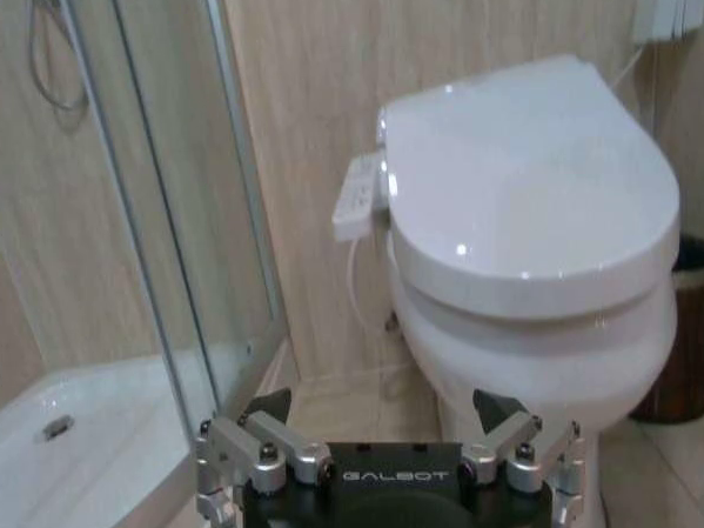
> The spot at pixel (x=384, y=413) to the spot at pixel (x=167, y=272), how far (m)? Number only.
0.622
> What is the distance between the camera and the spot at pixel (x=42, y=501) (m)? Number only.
0.883
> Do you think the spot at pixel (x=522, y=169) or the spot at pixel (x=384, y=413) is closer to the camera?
spot at pixel (x=522, y=169)
